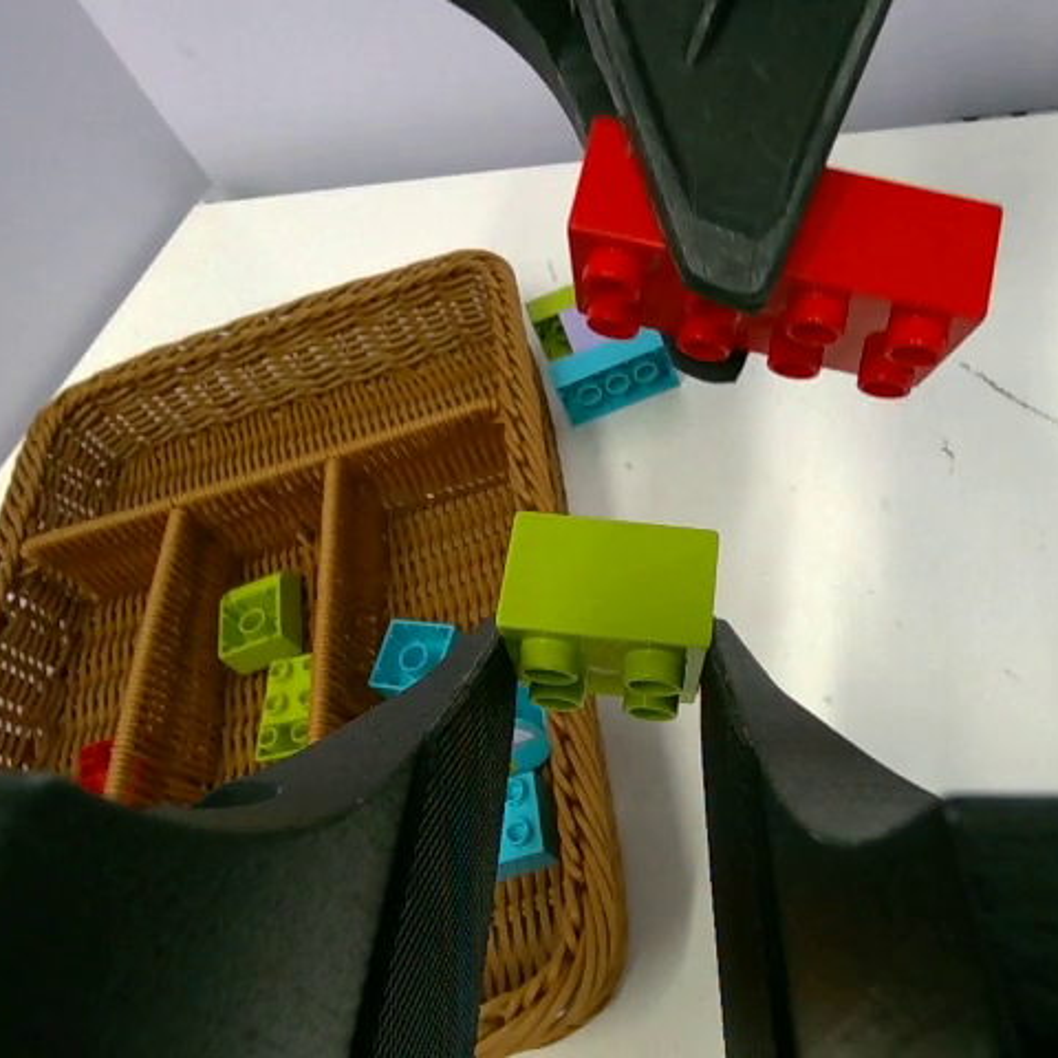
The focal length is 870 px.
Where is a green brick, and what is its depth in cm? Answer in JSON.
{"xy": [605, 600], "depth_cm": 12.8}
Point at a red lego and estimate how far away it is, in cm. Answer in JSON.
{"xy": [882, 287], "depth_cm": 12.9}
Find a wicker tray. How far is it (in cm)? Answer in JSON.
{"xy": [325, 406], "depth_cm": 51.7}
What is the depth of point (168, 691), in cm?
37.7
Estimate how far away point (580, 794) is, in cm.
28.8
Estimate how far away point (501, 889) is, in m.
0.33
